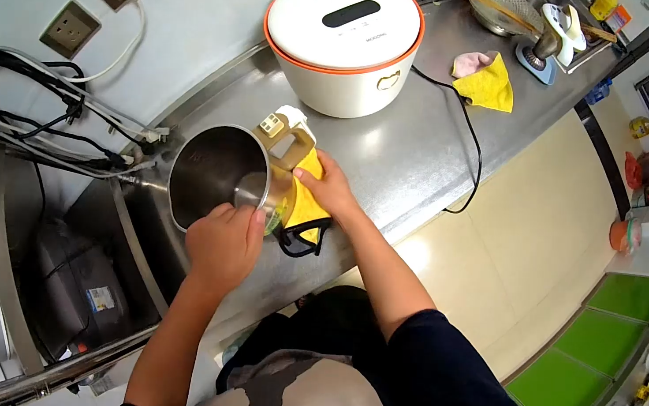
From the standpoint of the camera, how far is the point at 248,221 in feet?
1.00

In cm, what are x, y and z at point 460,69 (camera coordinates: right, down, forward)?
(32.6, -32.7, 54.0)

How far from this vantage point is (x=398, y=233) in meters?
0.53

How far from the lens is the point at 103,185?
1.573ft

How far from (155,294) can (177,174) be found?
0.899ft

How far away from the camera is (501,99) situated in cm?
52.6

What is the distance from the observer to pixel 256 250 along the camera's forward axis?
0.30 meters

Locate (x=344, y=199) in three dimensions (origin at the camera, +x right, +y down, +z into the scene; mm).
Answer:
(32, -6, 427)

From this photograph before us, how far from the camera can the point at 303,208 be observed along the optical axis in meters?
0.47

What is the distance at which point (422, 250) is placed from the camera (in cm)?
123.6

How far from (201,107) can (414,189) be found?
0.53 metres

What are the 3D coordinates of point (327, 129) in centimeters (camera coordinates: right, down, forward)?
(0.6, -16.1, 57.9)

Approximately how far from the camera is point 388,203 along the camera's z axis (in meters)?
0.54

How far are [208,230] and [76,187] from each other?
0.59 meters

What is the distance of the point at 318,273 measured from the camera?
528mm

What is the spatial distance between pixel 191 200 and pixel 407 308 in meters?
0.39
